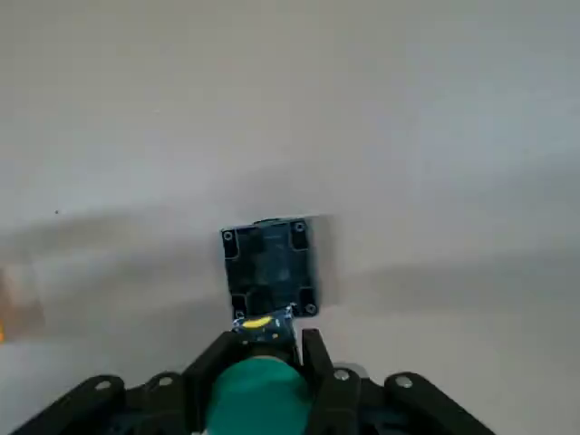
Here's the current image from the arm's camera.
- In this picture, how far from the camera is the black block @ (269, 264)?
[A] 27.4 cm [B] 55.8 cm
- [A] 27.4 cm
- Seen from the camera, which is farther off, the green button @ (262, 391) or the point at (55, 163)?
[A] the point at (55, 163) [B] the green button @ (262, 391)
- [A] the point at (55, 163)
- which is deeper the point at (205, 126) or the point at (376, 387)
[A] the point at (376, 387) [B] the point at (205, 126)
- [B] the point at (205, 126)
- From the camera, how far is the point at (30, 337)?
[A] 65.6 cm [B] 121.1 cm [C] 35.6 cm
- [C] 35.6 cm
